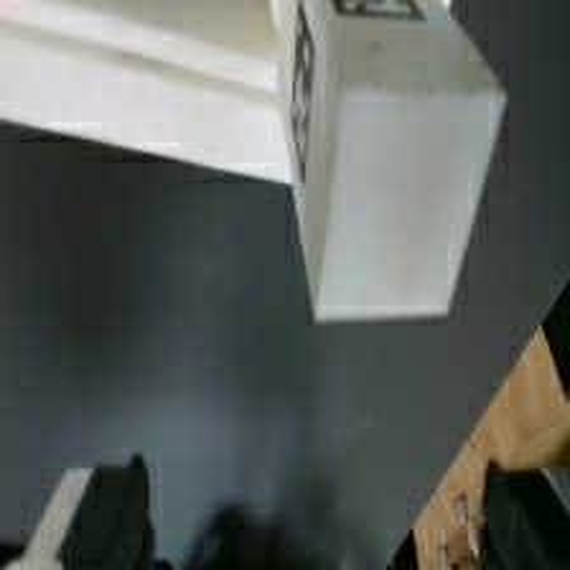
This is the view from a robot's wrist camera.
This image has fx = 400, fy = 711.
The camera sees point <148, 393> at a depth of 27.8 centimetres.
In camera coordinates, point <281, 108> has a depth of 12.9 centimetres.
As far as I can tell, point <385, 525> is 40.5 centimetres from the camera.
